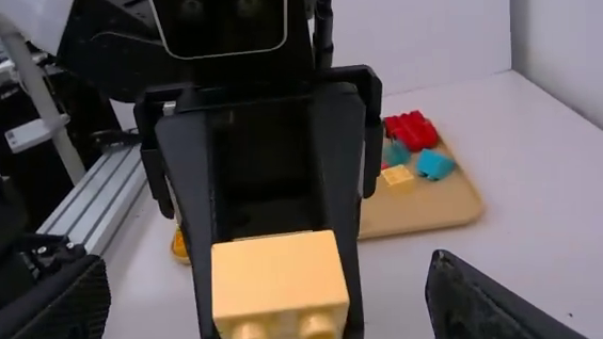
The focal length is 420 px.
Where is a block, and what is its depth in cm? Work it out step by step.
Location: (280, 289)
Opposite edges: (212, 309), (347, 293)
Apparent size = √((347 - 212)² + (309 - 293)²) = 136 px
Actual size ≈ 3.1 cm
Depth = focal length · actual size / apparent size = 420 · 3.1 / 136 = 9.6 cm
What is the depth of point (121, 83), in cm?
24.0
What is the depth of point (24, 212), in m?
0.428
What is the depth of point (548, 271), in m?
0.377
